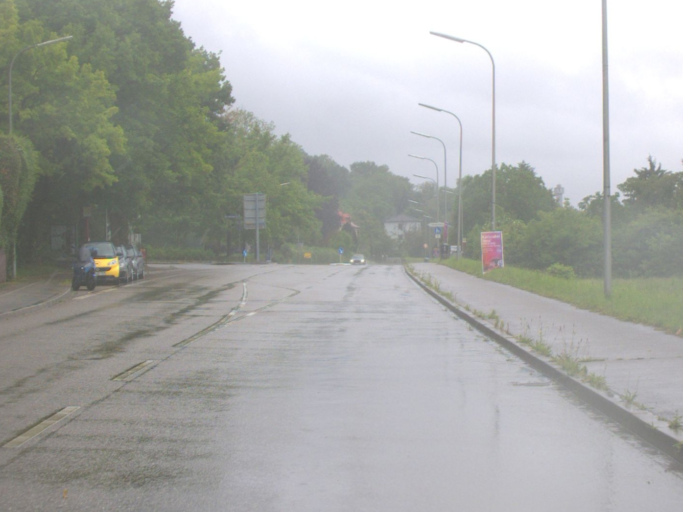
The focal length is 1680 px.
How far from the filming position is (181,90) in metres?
73.3

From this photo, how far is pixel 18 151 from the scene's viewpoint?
55858 millimetres

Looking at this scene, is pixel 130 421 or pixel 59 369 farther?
pixel 59 369

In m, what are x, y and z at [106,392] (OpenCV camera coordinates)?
(-2.32, 1.34, 16.59)

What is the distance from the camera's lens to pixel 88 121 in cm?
6513

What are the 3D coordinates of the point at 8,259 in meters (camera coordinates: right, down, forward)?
(-10.93, 0.13, 55.07)

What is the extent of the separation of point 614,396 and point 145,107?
6023 cm

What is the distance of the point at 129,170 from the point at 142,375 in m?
53.2

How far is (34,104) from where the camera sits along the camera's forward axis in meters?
63.0

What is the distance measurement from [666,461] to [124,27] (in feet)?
203

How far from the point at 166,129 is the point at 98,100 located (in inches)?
401

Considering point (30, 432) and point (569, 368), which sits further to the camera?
point (569, 368)

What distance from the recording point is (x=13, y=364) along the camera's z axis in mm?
19754

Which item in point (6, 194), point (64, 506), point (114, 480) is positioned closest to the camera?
point (64, 506)

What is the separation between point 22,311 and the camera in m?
33.0

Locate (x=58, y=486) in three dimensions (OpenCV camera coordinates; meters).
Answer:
(-1.71, 1.39, 10.15)

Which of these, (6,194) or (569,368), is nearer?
(569,368)

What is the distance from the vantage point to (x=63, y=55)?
209 feet

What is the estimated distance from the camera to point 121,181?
70.7 metres

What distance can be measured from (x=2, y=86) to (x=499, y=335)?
39379mm

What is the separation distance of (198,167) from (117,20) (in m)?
7.97

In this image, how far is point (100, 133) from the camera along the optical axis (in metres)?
65.4

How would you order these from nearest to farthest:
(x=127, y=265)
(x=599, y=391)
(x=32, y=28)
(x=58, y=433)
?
1. (x=58, y=433)
2. (x=599, y=391)
3. (x=127, y=265)
4. (x=32, y=28)
